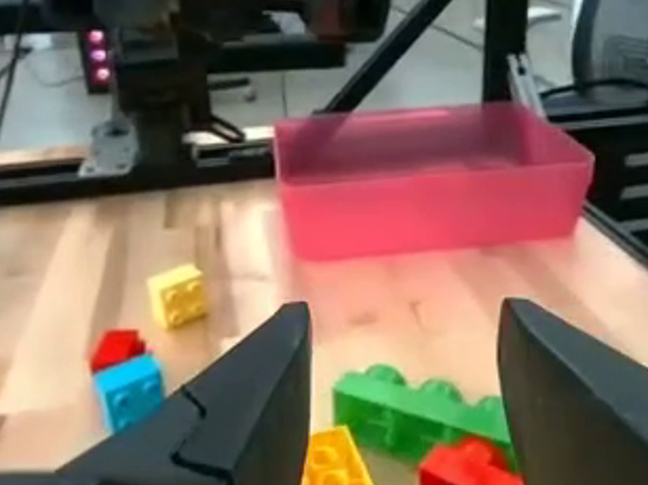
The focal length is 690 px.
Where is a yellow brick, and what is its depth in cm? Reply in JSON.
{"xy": [178, 296], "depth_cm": 45.4}
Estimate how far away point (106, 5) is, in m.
0.326
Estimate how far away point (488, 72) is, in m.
0.710
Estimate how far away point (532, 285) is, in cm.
49.2
